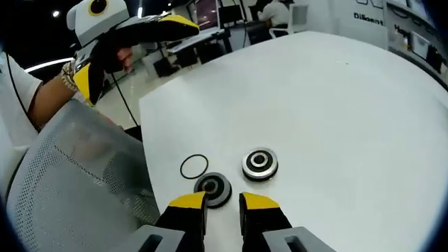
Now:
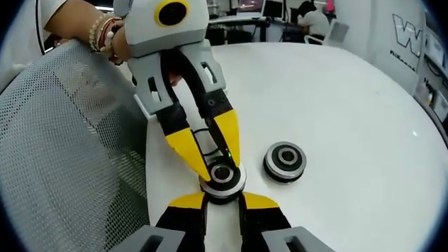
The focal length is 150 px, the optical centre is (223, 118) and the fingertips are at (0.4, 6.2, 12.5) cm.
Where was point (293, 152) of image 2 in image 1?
[263, 155]
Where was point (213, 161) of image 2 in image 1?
[202, 179]
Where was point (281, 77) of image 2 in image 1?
[247, 85]
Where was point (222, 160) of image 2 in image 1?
[209, 176]
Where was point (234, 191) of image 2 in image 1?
[223, 198]
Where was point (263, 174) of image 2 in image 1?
[245, 179]
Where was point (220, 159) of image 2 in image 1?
[207, 176]
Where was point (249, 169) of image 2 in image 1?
[232, 177]
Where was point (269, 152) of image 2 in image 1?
[243, 161]
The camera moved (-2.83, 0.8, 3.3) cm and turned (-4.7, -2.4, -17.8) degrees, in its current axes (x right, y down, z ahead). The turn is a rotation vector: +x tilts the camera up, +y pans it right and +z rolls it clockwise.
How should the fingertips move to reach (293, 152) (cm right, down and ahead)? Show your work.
Match in image 1: (263, 155)
Lens distortion: too large to triangulate
Depth by eye ≈ 13.2 cm
Right of the camera ≈ 6.7 cm
Down from the camera ≈ 3.3 cm
From the fingertips = (right, down, depth) - fingertips = (6.7, 3.3, 13.2) - (0.4, 6.2, 12.5) = (6.3, -2.9, 0.7) cm
Between the fingers? no
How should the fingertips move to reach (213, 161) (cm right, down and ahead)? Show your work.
Match in image 1: (202, 179)
Lens distortion: too large to triangulate
Depth by eye ≈ 13.4 cm
Right of the camera ≈ -1.0 cm
Down from the camera ≈ 4.0 cm
From the fingertips = (right, down, depth) - fingertips = (-1.0, 4.0, 13.4) - (0.4, 6.2, 12.5) = (-1.4, -2.2, 0.9) cm
Between the fingers? no
